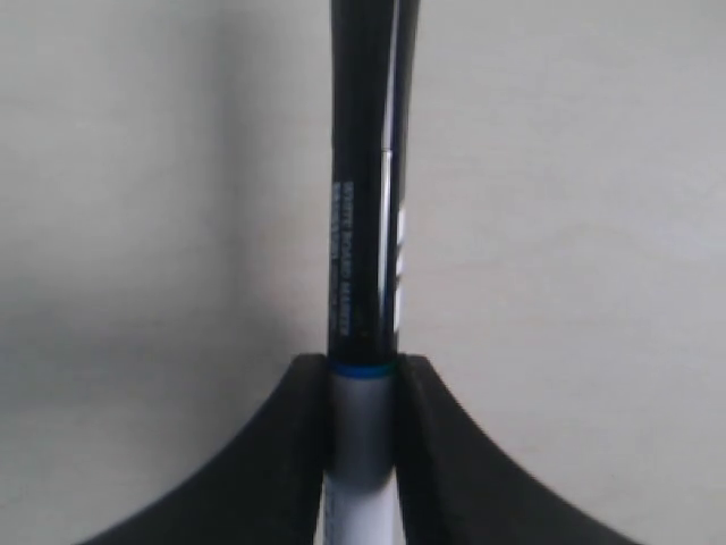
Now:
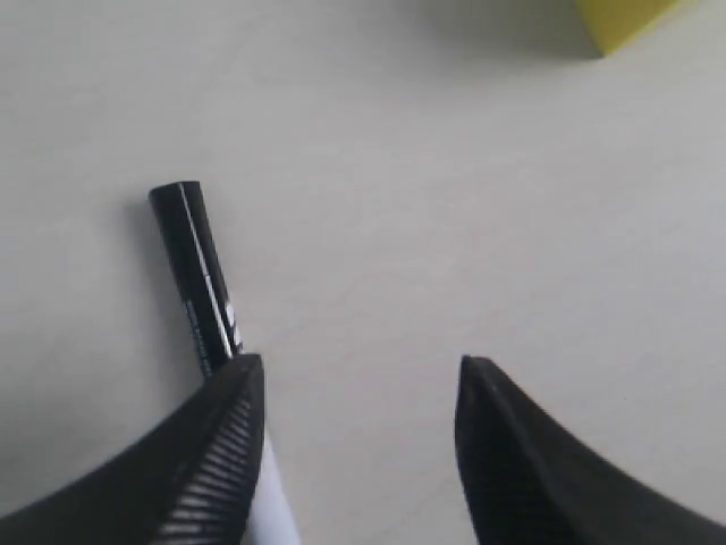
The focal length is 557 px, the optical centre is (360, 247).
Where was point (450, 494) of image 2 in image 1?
hidden
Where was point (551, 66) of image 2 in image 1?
out of view
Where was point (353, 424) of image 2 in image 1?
[487, 398]
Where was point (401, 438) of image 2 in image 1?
[538, 433]
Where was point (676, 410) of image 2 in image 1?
out of view
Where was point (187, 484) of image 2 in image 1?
on the gripper
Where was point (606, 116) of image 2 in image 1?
out of view
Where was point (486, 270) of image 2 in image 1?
out of view
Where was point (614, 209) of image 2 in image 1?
out of view
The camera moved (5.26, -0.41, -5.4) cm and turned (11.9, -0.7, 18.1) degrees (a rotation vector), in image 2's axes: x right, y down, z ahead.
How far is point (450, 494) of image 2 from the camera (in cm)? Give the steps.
In image 1: hidden, so can't triangulate
Estimated depth ≈ 19.0 cm
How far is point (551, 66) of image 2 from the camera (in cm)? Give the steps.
In image 1: out of view, so can't triangulate
Estimated depth ≈ 19.1 cm
